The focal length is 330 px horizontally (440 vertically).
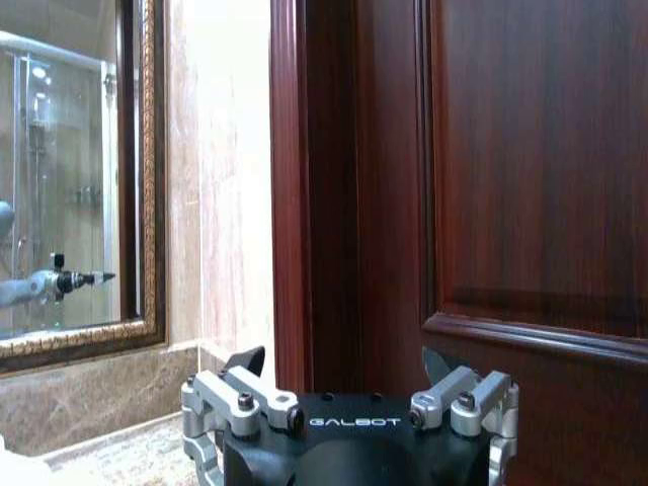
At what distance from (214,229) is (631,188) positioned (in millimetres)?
720

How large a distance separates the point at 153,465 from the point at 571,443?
640mm

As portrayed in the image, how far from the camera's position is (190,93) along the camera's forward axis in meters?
0.835

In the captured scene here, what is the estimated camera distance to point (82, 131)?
80.05 inches

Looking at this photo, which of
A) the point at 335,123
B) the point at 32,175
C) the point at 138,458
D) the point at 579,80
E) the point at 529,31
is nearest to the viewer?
the point at 579,80

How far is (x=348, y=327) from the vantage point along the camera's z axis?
1.713 ft

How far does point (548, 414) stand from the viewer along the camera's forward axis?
331 mm

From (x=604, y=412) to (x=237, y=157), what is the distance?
2.086ft

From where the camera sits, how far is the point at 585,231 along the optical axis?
30.7 cm

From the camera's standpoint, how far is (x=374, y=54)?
0.510 m

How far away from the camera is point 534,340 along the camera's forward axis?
0.337 m

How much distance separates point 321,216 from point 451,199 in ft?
0.608

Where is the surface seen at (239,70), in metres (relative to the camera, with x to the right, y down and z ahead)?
(-0.179, -0.276, 0.682)

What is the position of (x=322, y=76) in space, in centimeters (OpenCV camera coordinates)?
(-0.5, -19.7, 50.5)

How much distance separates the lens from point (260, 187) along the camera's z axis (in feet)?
1.983

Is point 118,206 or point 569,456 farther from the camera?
point 118,206

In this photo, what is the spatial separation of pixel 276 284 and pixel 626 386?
410 millimetres

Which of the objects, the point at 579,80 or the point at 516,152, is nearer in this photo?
the point at 579,80

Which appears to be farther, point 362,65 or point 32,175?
point 32,175

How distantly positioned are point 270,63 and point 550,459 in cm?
52.9

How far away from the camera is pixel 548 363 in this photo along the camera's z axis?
13.01 inches

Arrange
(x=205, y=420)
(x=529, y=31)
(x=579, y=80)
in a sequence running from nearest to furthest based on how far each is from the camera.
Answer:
(x=205, y=420) → (x=579, y=80) → (x=529, y=31)

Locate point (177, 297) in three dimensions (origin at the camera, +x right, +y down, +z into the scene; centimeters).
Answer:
(-36.0, 9.0, 79.9)
